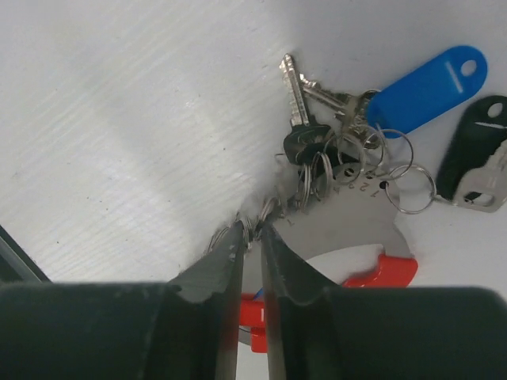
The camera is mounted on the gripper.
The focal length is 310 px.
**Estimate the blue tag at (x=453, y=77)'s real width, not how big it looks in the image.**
Best guess: 21 millimetres.

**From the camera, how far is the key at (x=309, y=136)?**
Approximately 145 millimetres.

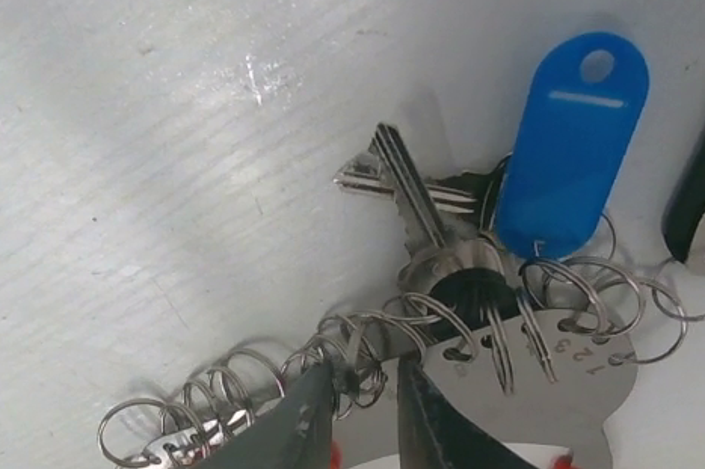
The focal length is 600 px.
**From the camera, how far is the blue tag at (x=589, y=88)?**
Approximately 110 millimetres.

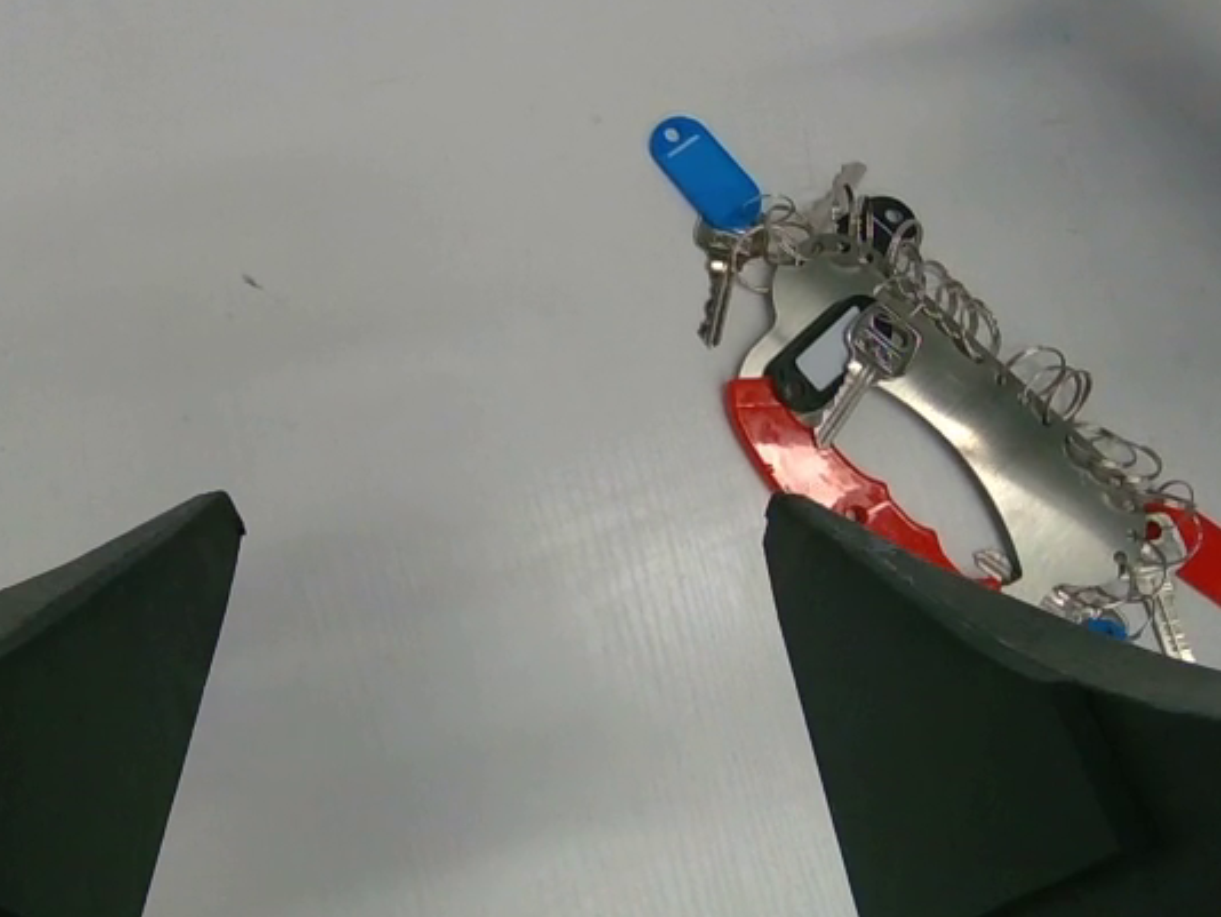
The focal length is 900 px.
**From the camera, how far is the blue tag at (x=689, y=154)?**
Approximately 316 millimetres.

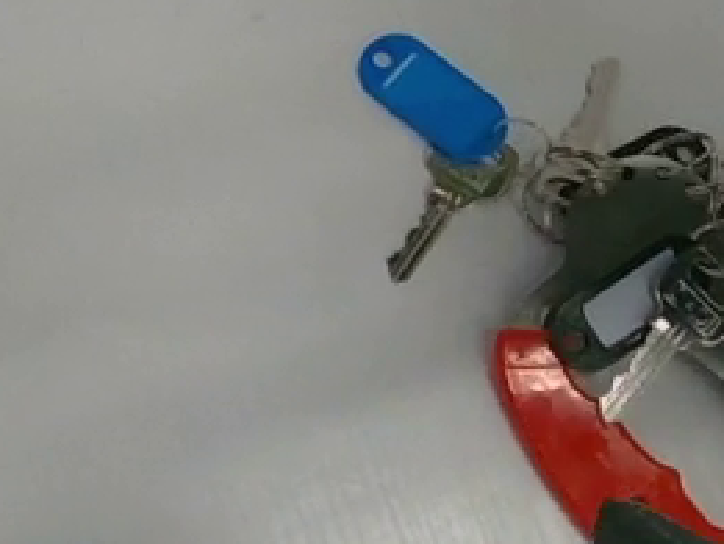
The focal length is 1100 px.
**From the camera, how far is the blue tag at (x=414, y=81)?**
Approximately 314 millimetres.

